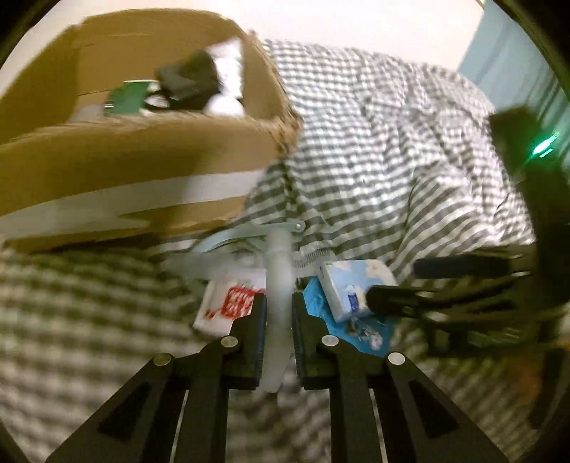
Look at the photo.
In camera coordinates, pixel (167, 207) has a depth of 4.8 inches.
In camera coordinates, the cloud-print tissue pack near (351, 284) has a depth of 6.7 inches.
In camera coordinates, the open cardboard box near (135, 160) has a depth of 3.0 inches.
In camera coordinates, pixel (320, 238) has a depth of 7.7 inches.
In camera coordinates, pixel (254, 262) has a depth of 7.1 inches.
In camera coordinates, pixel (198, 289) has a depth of 6.5 inches.
